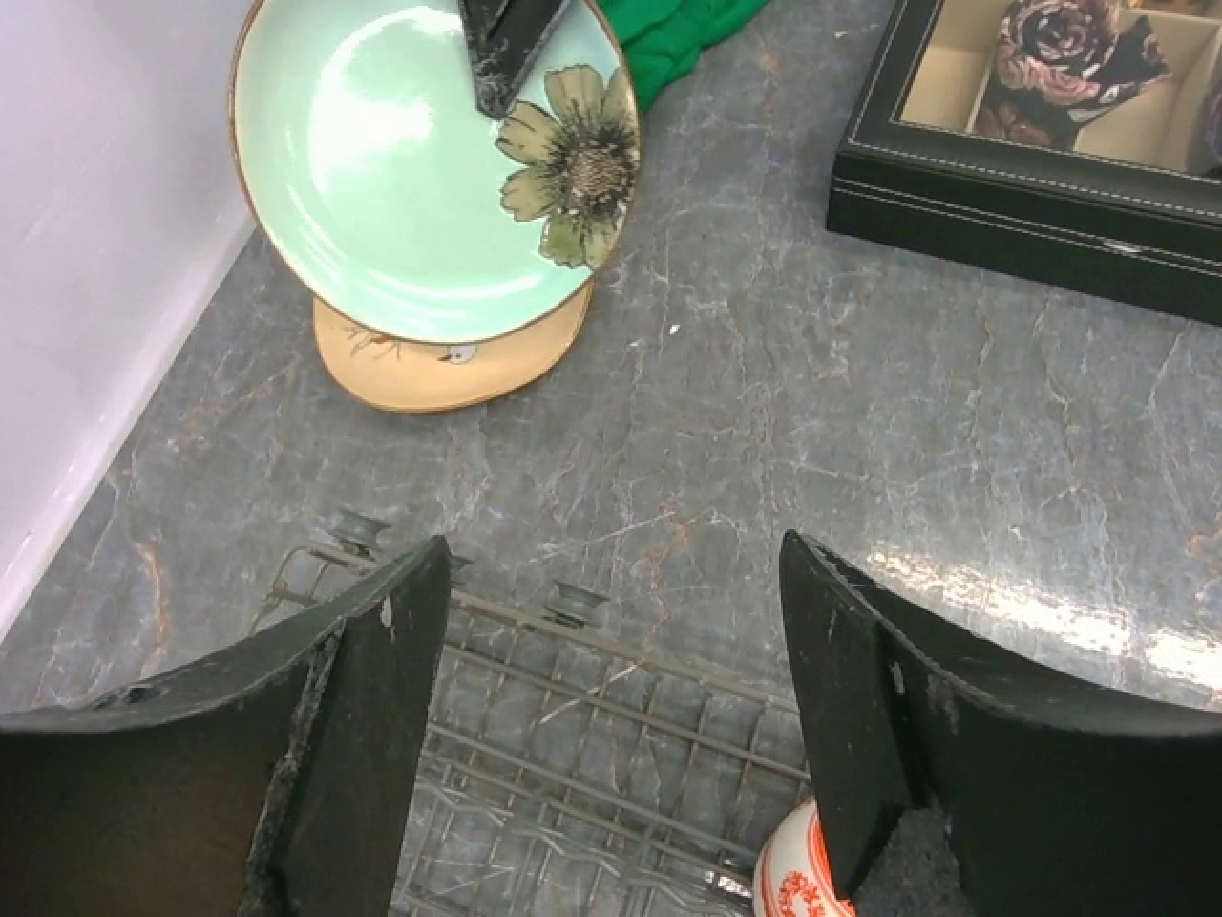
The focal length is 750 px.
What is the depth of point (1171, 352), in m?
0.428
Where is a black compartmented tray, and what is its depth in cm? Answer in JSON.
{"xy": [961, 167], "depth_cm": 40.5}
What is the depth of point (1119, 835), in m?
0.053
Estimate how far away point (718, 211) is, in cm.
51.4
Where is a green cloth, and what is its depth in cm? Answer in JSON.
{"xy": [663, 37], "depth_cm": 52.9}
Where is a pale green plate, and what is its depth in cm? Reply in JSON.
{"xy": [434, 220], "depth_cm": 42.2}
